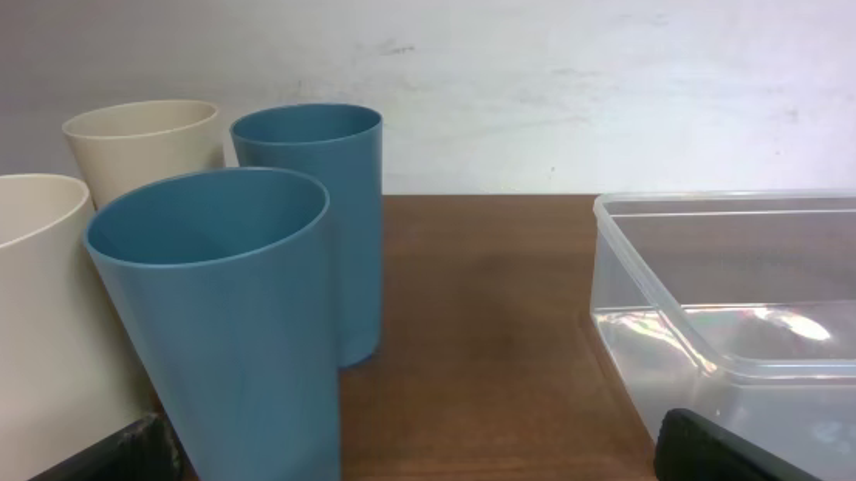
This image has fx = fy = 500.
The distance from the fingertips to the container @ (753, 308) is 42.1 centimetres.
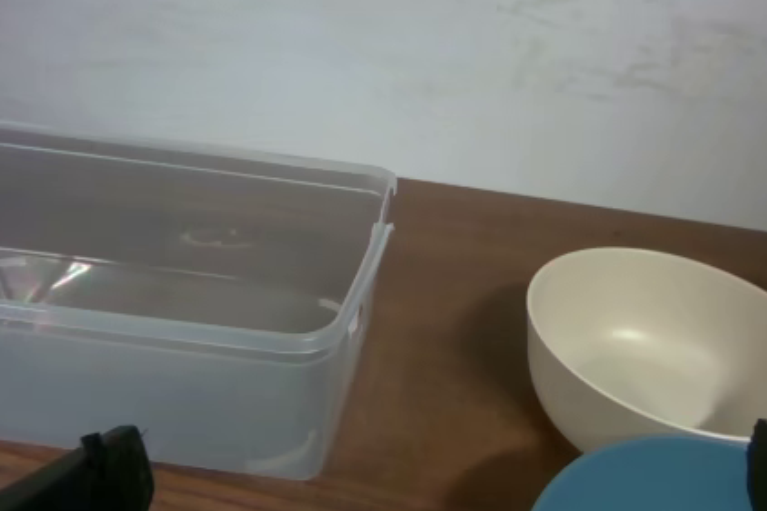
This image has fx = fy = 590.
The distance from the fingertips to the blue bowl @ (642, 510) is 20.7 centimetres.
